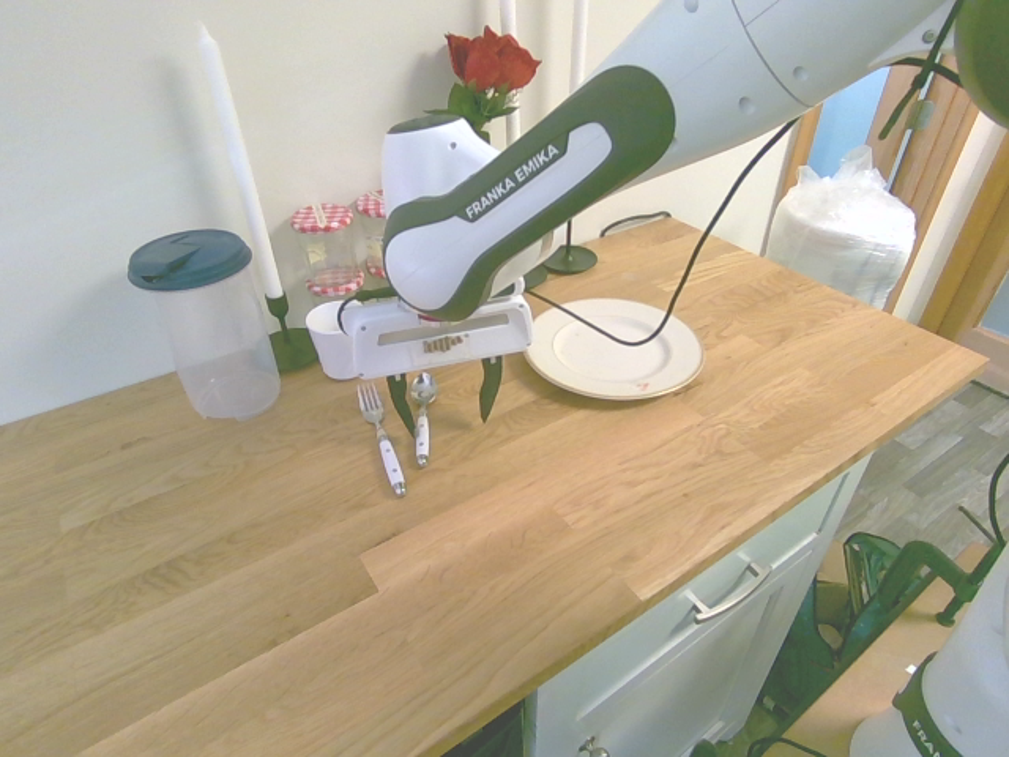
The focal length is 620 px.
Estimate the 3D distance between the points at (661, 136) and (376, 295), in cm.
35.2
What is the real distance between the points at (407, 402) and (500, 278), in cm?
26.5
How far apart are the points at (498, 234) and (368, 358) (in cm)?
27.4
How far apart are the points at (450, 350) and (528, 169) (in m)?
0.305
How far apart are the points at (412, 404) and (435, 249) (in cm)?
28.9
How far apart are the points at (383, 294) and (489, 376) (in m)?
0.158
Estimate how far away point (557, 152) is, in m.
0.383
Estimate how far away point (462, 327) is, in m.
0.664
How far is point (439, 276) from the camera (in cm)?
45.9
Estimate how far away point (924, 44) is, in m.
0.319
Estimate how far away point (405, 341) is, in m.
0.652
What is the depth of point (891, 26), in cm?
31.2
